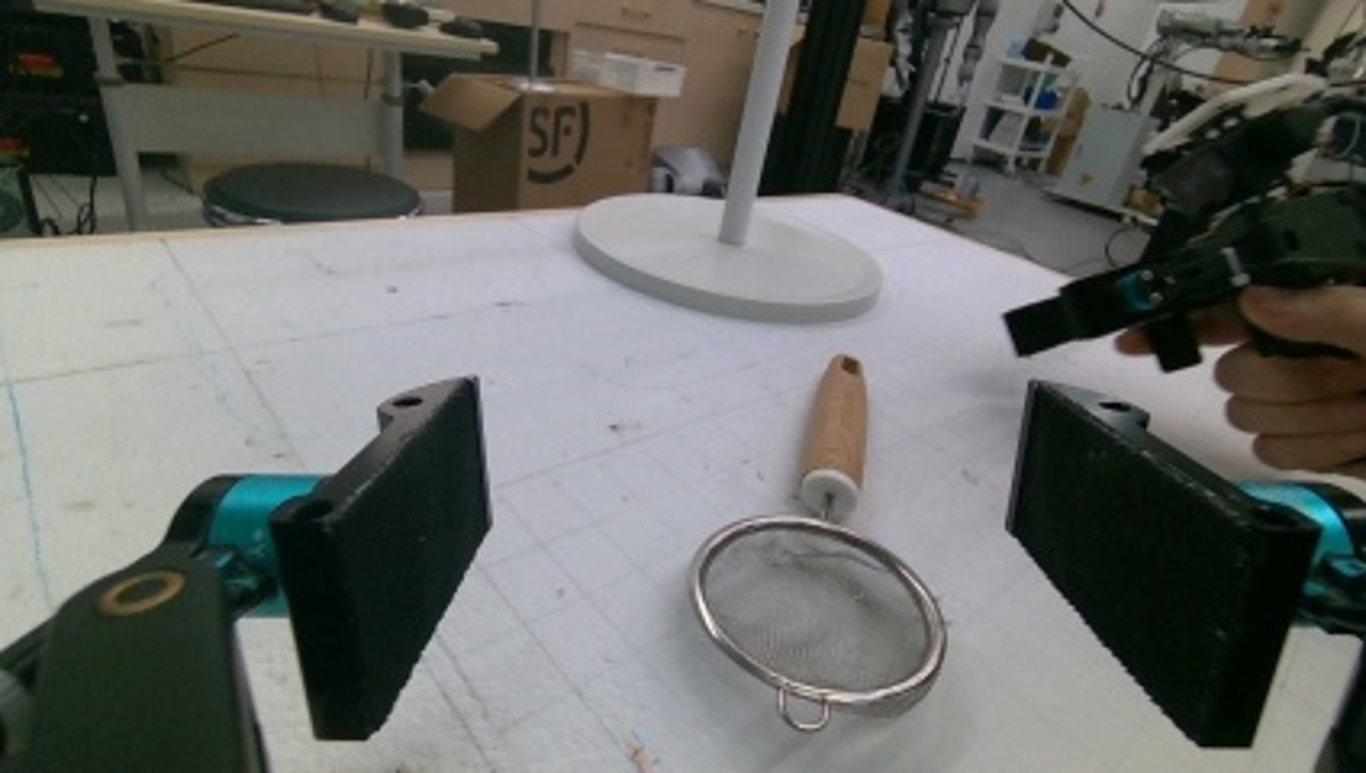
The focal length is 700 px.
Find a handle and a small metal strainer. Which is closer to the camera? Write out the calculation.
Handle: at (836, 436), depth ~ 26.0 cm
Small metal strainer: at (813, 603), depth ~ 21.1 cm
Comparison: 21.1 < 26.0
Closer: small metal strainer
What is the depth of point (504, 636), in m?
0.18
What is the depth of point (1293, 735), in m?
0.20
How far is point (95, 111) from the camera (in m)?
1.90
